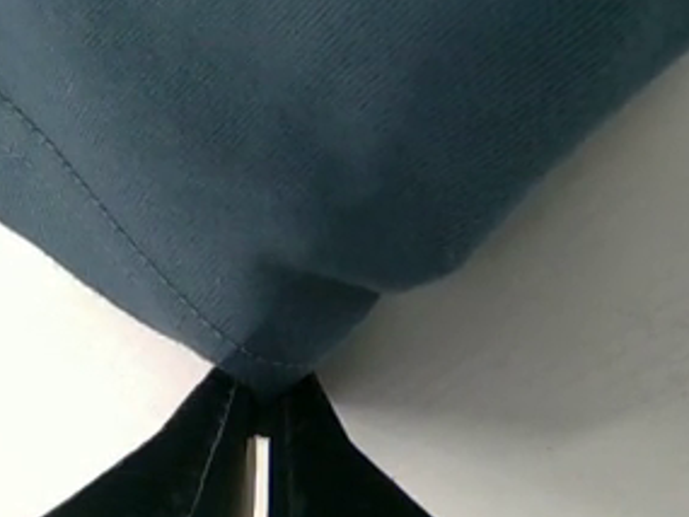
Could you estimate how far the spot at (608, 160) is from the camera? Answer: about 4.3 inches
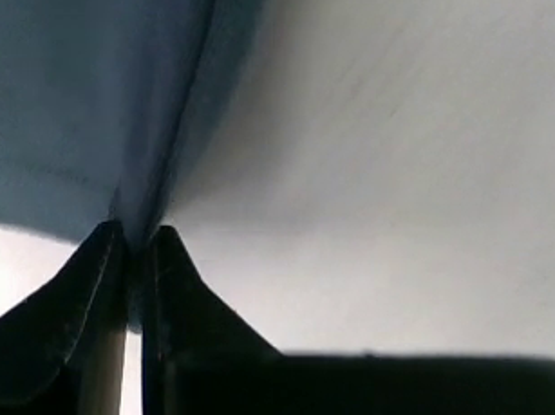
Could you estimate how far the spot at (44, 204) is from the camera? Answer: about 6.2 inches
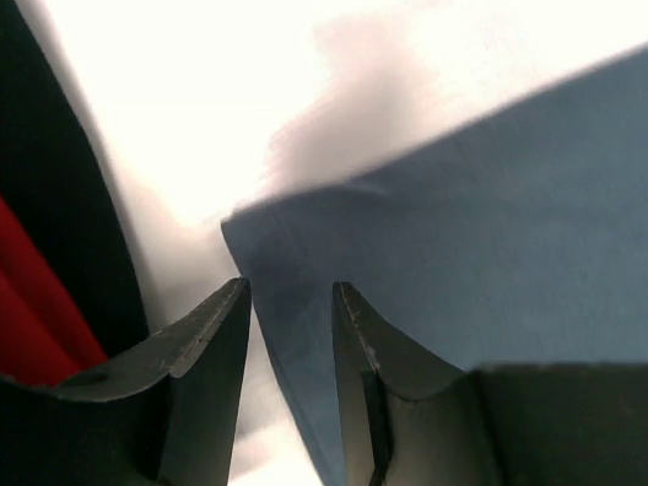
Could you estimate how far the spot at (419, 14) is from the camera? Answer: about 5.3 inches
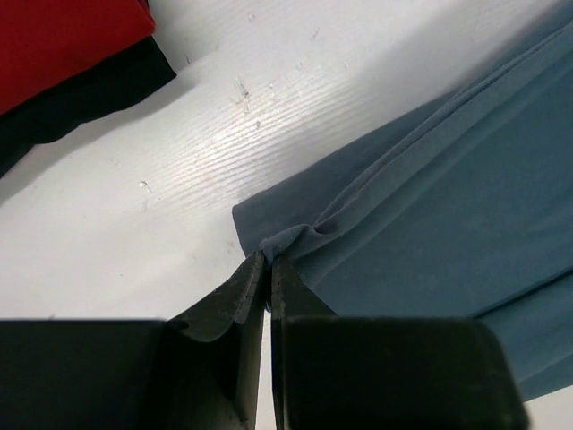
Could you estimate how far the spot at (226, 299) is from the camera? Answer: about 3.7 inches
